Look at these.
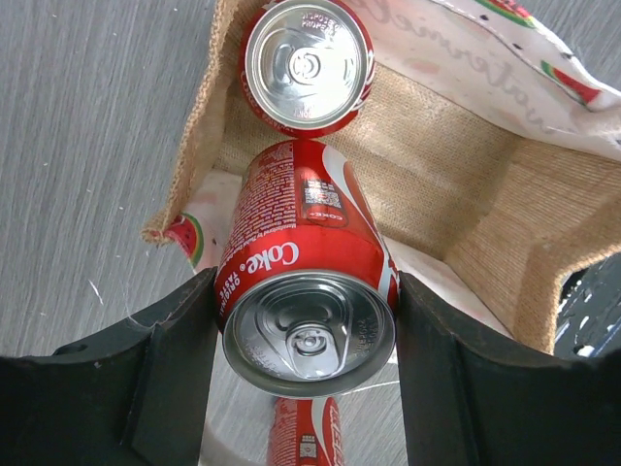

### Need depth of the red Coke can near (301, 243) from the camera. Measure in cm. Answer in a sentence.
The depth is 11.3 cm.

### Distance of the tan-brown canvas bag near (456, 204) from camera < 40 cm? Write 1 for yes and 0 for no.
1

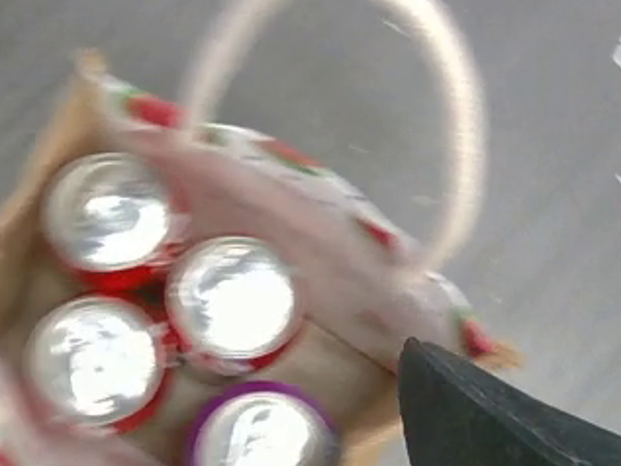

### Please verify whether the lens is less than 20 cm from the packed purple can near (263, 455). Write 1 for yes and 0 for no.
0

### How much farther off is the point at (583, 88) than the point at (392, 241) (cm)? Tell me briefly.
19.8 cm.

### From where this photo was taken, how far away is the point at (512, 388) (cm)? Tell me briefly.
Close to 12.0 cm.

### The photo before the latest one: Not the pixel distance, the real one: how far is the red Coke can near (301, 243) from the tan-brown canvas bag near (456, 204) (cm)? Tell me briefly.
roughly 22.7 cm

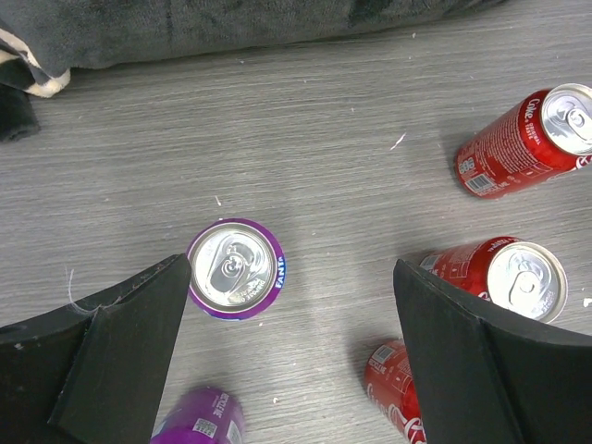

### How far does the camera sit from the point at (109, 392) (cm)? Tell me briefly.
Approximately 8.7 cm.

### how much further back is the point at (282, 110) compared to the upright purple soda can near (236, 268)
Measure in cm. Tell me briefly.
Estimated 14.2 cm.

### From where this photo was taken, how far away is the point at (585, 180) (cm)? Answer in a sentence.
It's about 36.9 cm away.

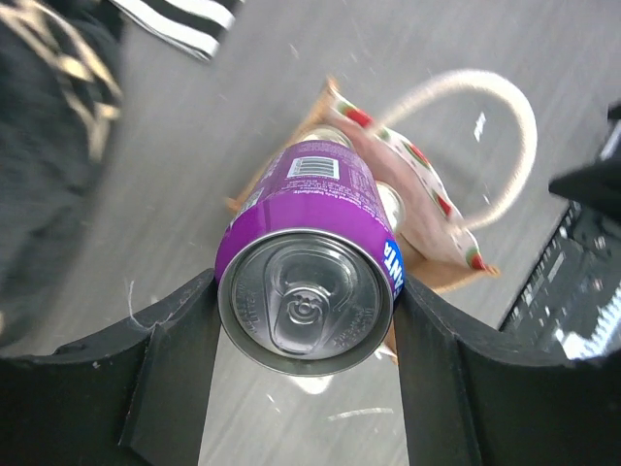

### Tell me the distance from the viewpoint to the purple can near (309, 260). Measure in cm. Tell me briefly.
Approximately 11.8 cm.

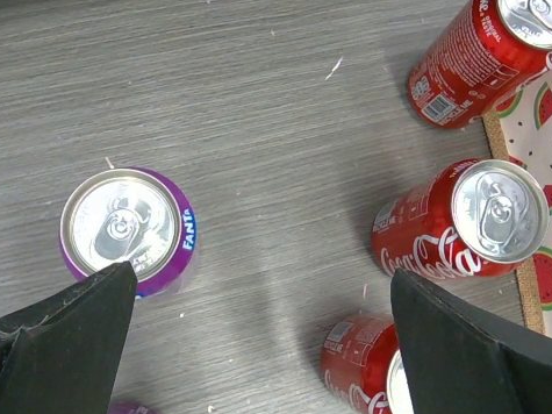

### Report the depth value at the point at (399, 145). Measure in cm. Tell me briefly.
Close to 35.7 cm.

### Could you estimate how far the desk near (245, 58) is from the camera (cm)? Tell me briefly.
35.4 cm or so.

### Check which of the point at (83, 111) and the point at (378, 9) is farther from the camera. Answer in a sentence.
It would be the point at (378, 9).

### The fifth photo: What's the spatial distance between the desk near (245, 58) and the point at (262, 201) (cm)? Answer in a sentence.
That's roughly 11.3 cm.

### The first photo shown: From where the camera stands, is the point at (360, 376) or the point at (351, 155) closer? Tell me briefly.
Looks like the point at (360, 376).

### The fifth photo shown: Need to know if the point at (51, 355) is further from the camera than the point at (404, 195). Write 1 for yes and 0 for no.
0

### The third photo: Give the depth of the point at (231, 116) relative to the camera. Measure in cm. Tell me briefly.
Somewhere near 35.2 cm.

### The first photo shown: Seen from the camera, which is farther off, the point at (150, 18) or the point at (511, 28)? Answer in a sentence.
The point at (150, 18) sits farther back.

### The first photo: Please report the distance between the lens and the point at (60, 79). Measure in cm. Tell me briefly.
Roughly 26.9 cm from the viewpoint.

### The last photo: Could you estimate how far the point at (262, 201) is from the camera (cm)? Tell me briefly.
33.2 cm.

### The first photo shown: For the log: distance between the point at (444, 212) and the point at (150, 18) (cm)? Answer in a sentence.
It comes to 25.7 cm.

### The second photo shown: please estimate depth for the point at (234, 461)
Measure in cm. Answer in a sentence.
That's 31.4 cm.

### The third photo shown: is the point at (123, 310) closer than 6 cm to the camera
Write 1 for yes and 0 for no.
0

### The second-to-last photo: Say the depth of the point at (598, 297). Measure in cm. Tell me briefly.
Approximately 48.1 cm.

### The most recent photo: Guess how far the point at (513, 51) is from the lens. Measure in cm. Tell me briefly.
Somewhere near 26.0 cm.

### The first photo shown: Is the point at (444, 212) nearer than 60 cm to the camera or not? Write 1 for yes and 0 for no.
1

